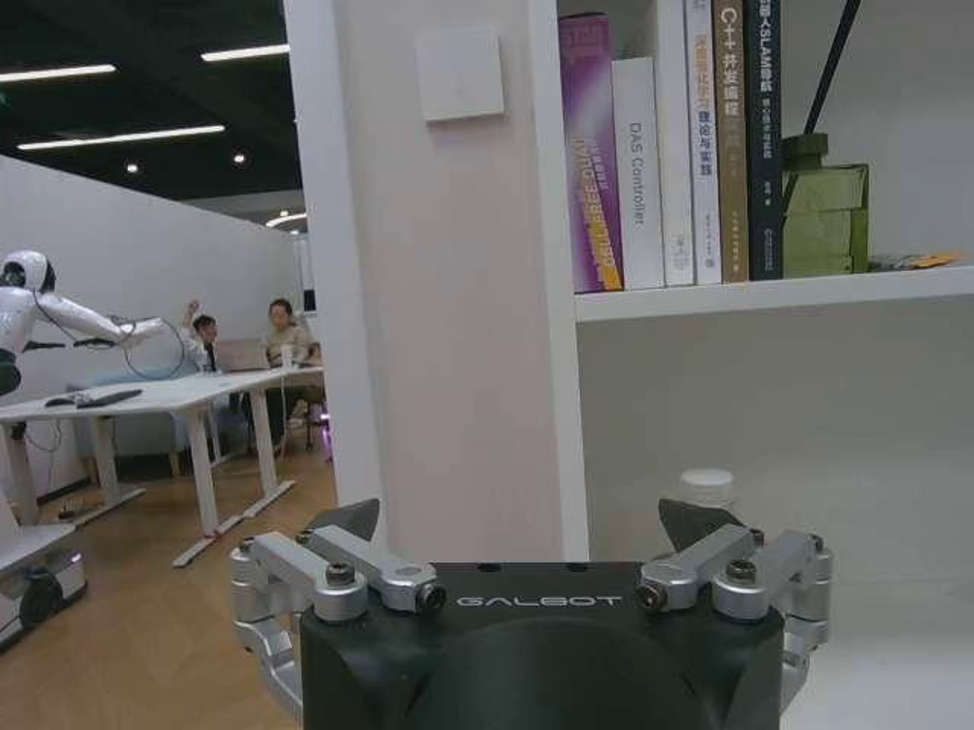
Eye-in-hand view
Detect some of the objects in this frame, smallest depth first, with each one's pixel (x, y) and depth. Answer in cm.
brown book: [729, 63]; 42.9 cm
white book: [667, 38]; 42.9 cm
black book: [770, 122]; 43.2 cm
white book: [708, 108]; 43.4 cm
purple book: [586, 49]; 43.9 cm
white bottle: [699, 487]; 43.9 cm
white book: [632, 79]; 44.0 cm
green box: [827, 216]; 49.7 cm
white table: [898, 654]; 54.4 cm
white square switch plate: [458, 69]; 62.0 cm
white table: [189, 397]; 284.2 cm
laptop: [232, 355]; 397.1 cm

